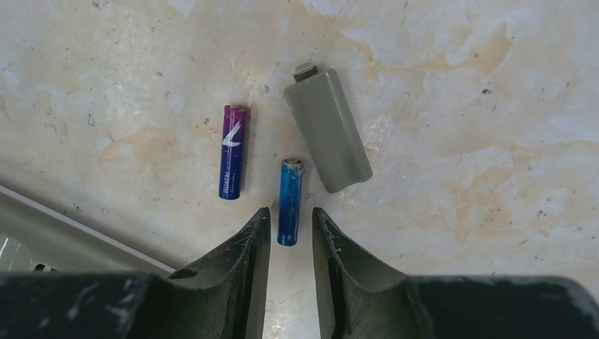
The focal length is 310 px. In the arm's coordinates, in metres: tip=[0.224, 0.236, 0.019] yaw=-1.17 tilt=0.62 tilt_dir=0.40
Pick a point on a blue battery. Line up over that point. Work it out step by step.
Blue battery: pixel (292, 166)
Going straight down, the gripper lands at: (291, 213)
Gap right in the image ≈ 0.000 m
Gap up in the image ≈ 0.025 m
Image right, in the arm's axes = (cos(yaw), sin(yaw)) = (cos(-1.17), sin(-1.17)) = (0.390, -0.921)
Image up, in the arm's axes = (-sin(yaw), cos(yaw)) = (0.921, 0.390)
Move = gap right × image right + gap up × image up = 0.000 × (0.390, -0.921) + 0.025 × (0.921, 0.390) = (0.023, 0.010) m
New position = tip + move = (0.224, 0.236) + (0.023, 0.010) = (0.247, 0.246) m
Distance to move = √(0.023² + 0.010²) = 0.025 m
Already lined up (within 0.02 m)? 0.025 ≥ 0.02, so no
